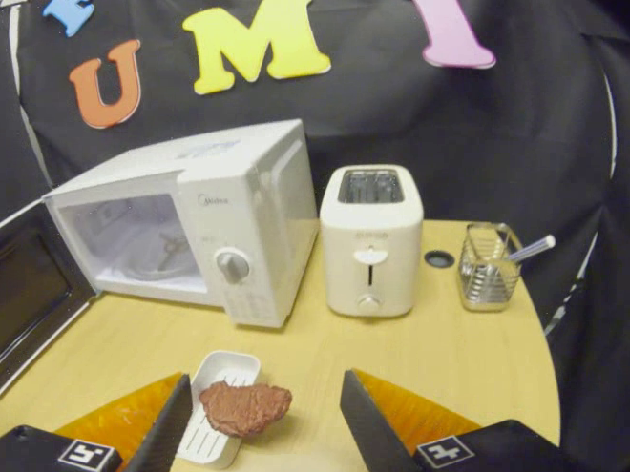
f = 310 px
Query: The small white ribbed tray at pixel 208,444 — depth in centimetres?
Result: ~23.5 cm.
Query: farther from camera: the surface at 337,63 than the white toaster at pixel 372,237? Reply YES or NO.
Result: YES.
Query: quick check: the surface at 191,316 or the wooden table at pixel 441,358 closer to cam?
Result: The wooden table at pixel 441,358.
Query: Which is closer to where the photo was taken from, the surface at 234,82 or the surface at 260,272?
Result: The surface at 260,272.
